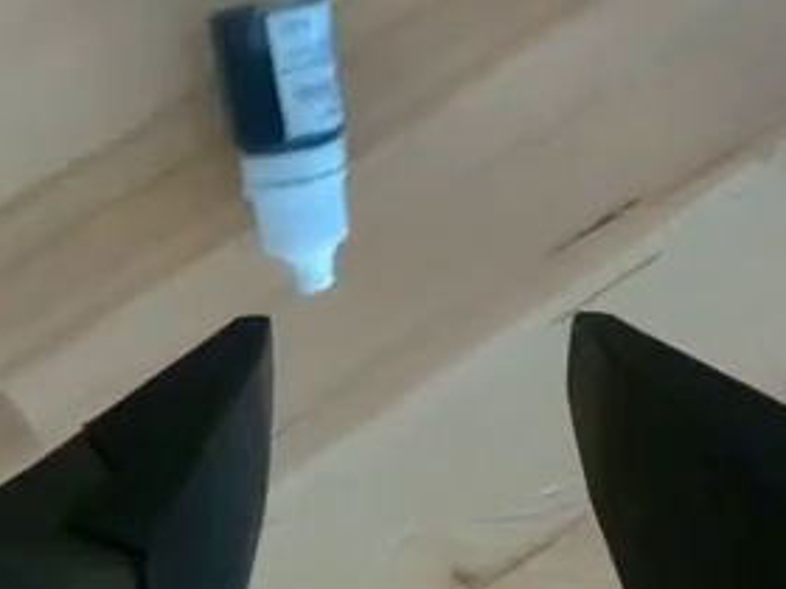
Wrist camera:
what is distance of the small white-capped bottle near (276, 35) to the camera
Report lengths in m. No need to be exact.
0.14 m

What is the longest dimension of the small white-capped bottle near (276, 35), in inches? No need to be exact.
2 in

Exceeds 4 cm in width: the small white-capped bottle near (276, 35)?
no

